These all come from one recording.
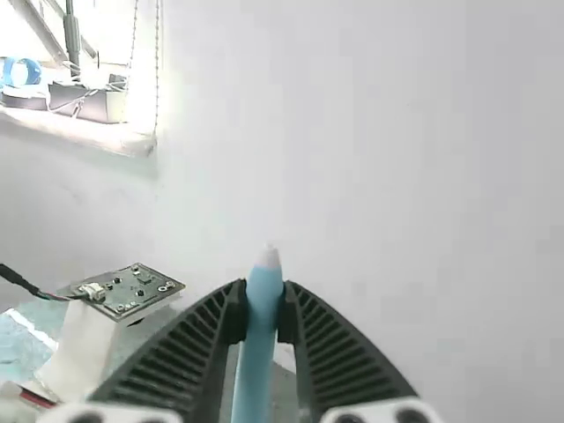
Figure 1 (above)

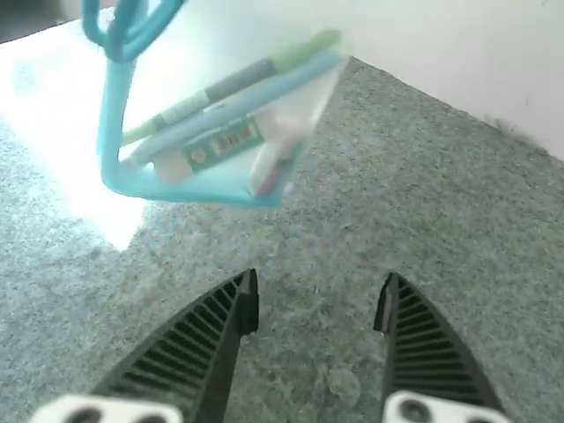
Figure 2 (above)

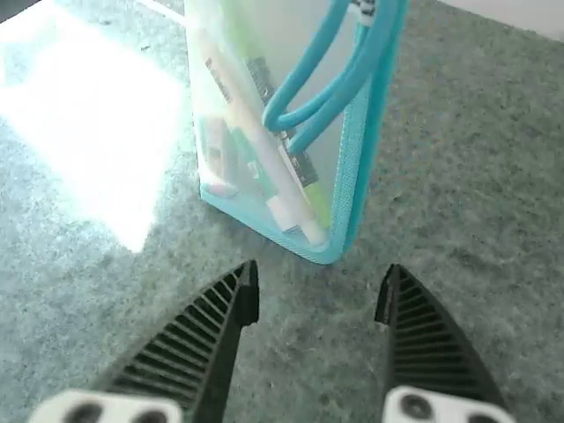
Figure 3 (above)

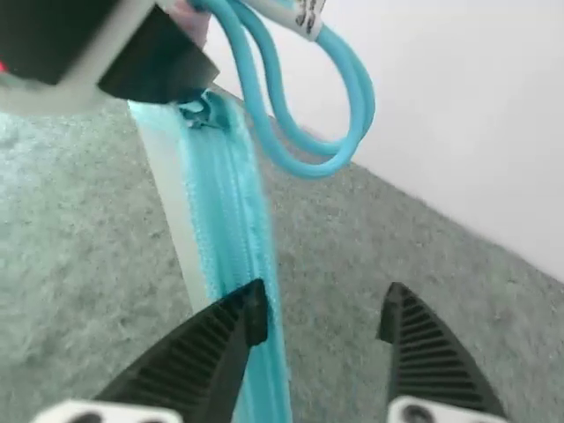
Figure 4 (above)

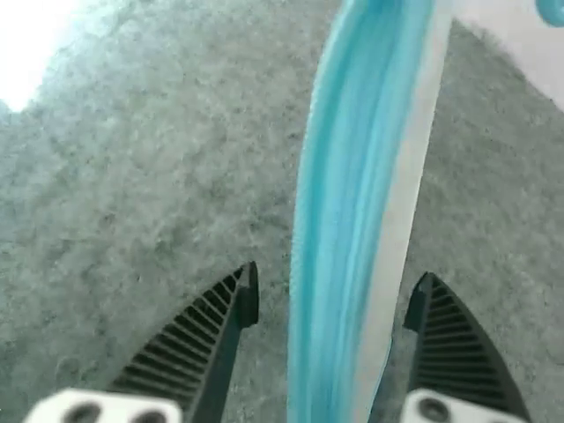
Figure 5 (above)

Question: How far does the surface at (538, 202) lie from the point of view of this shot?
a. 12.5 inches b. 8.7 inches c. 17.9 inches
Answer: a. 12.5 inches

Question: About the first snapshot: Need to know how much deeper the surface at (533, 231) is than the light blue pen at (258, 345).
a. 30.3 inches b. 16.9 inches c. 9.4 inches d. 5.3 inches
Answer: c. 9.4 inches

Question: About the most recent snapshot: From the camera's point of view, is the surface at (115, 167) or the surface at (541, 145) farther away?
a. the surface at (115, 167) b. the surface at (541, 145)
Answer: b. the surface at (541, 145)

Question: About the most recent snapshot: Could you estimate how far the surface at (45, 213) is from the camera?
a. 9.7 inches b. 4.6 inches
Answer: a. 9.7 inches

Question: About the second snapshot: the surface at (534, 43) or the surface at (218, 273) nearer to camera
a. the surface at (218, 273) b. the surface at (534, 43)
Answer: a. the surface at (218, 273)

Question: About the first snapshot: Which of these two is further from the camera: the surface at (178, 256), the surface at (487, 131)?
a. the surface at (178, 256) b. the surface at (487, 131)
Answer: a. the surface at (178, 256)

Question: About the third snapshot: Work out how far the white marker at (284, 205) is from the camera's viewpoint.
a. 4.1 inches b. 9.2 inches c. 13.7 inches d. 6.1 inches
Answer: b. 9.2 inches

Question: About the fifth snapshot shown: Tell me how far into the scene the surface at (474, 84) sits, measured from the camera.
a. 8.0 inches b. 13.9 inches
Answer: b. 13.9 inches

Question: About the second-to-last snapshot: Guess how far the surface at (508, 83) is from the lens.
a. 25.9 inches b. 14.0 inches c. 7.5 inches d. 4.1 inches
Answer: b. 14.0 inches

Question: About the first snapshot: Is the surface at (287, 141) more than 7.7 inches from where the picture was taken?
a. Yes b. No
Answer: a. Yes

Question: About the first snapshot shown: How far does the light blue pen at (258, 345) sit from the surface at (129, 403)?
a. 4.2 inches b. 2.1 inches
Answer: b. 2.1 inches

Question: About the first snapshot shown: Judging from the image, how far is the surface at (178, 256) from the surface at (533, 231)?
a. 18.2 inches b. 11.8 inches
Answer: a. 18.2 inches

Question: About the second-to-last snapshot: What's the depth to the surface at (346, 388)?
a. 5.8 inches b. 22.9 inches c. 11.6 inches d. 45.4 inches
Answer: c. 11.6 inches

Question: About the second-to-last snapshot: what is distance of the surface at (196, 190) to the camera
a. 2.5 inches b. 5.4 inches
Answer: b. 5.4 inches

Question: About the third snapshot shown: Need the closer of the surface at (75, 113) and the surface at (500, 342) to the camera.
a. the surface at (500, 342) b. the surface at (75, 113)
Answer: a. the surface at (500, 342)

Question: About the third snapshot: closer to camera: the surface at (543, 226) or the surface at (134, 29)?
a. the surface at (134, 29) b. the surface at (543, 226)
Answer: b. the surface at (543, 226)

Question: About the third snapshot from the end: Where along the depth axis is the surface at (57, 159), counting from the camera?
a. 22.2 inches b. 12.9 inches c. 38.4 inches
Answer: b. 12.9 inches

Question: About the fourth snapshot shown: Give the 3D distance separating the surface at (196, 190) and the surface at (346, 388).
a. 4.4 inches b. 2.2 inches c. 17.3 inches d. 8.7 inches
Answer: d. 8.7 inches

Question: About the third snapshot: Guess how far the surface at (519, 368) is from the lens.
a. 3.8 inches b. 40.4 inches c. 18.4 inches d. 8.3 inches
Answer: d. 8.3 inches

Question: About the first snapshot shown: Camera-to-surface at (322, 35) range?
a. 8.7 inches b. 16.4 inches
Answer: b. 16.4 inches

